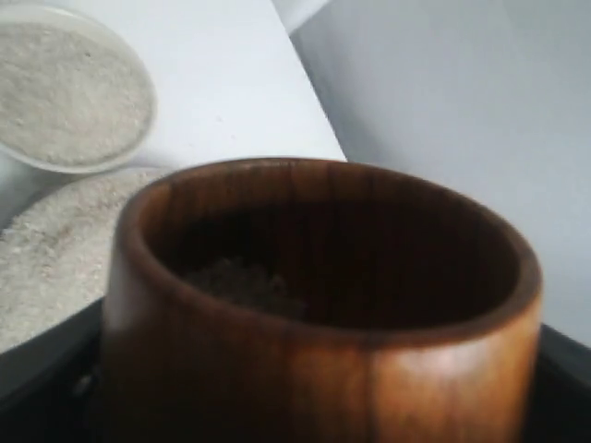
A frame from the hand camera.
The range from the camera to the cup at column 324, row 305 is 12.3 cm.
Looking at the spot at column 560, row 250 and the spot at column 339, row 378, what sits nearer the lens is the spot at column 339, row 378.
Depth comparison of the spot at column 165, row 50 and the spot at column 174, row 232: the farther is the spot at column 165, row 50.
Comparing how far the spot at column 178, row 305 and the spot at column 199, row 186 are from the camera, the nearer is the spot at column 178, row 305.
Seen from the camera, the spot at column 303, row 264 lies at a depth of 12.0 cm.
